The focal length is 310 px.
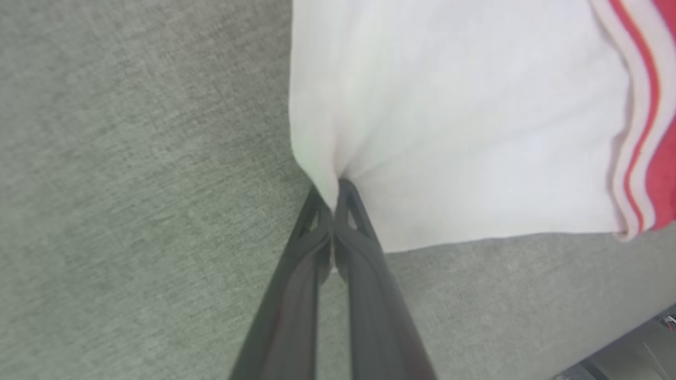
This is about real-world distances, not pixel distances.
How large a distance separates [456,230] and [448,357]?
0.203ft

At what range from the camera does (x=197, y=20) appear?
0.259 ft

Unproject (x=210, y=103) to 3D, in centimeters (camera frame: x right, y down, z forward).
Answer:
(-3.6, -2.4, 8.6)

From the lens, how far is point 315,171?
94 mm

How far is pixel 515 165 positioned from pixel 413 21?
6.1 centimetres

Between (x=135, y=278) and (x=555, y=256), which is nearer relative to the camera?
(x=135, y=278)

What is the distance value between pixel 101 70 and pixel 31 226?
2.08 inches

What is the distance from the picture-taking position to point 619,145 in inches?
4.24

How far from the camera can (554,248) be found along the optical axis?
12.2 cm

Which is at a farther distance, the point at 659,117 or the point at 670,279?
the point at 670,279

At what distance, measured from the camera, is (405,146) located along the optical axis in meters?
0.098

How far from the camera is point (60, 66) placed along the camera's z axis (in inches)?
3.11

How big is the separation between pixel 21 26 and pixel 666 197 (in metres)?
0.224

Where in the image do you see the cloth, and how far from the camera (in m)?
[330,191], 0.094 m

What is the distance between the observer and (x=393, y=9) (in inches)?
3.34

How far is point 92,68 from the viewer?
80 mm

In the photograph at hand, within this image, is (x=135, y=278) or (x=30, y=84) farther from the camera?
(x=135, y=278)

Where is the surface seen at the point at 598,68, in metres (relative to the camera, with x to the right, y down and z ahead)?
(0.089, -0.042, 0.098)
